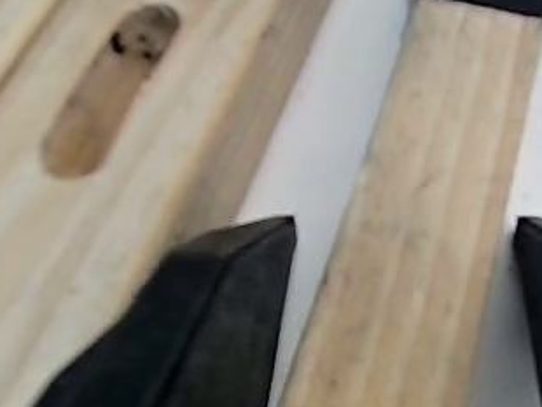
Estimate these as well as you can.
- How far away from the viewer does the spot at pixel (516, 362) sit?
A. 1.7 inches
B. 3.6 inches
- B.
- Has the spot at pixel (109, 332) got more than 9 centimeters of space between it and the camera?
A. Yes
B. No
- B.
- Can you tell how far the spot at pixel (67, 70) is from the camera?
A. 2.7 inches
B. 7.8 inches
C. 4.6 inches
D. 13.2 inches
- C.
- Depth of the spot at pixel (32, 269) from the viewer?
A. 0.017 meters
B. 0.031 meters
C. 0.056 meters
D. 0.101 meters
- D.
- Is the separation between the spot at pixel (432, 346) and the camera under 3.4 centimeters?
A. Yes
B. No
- B.
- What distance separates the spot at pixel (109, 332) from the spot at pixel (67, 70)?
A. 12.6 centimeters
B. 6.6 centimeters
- B.
